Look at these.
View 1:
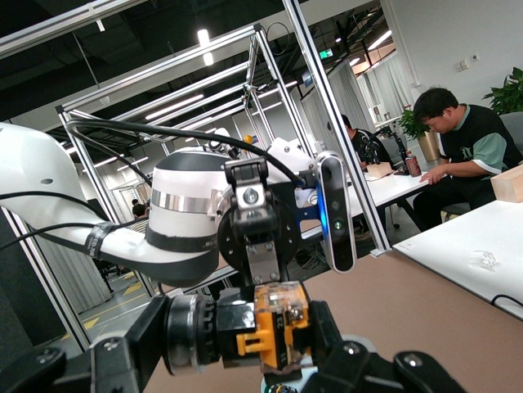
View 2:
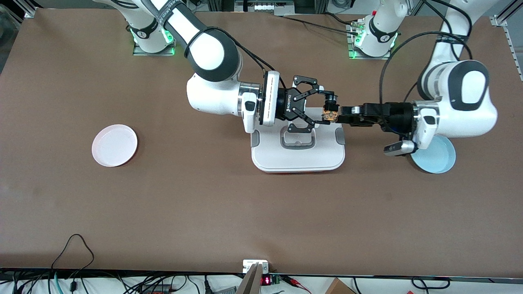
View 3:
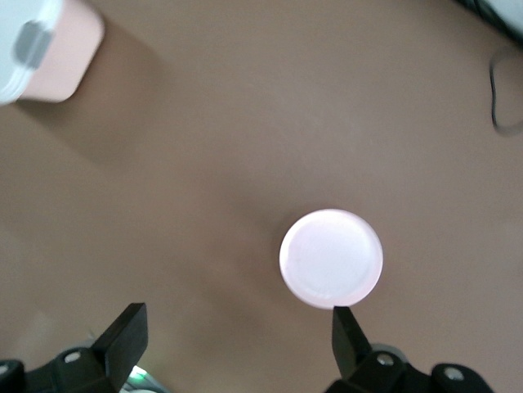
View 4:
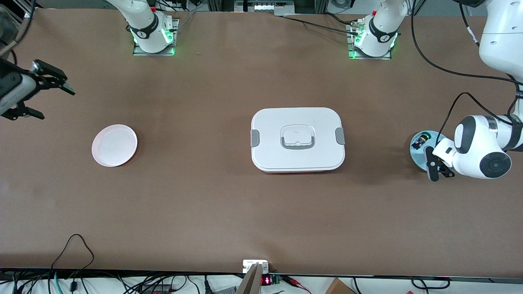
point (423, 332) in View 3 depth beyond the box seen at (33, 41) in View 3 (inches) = 4.7
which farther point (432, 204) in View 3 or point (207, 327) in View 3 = point (207, 327) in View 3
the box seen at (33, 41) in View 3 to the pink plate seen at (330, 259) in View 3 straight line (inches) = 23.5
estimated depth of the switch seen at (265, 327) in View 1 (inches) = 5.0
